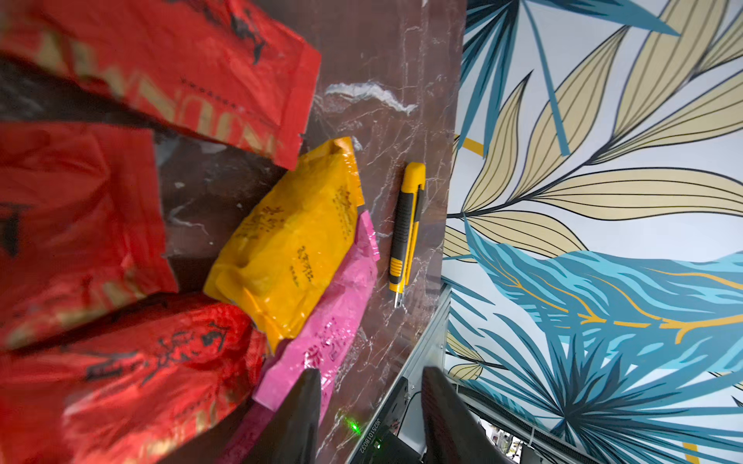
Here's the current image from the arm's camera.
> Dragging both straight at the camera, does the red sachet near (202, 63) reach it before the yellow utility knife near (411, 197)?
yes
> Would turning the camera right swing it away from or toward the red sachet near (202, 63)?
away from
> If you cut the photo vertically between the yellow utility knife near (411, 197) and the red sachet near (202, 63), would the red sachet near (202, 63) be on the left-hand piece?
yes
> If the photo is trimmed a little at a time from the top, which of the red sachet near (202, 63) or the yellow utility knife near (411, 197) gets cut off first?
the red sachet
> A list sorted from nearest to farthest from the camera puts the yellow utility knife near (411, 197) before the red sachet near (202, 63). Is that order wrong or correct?
wrong
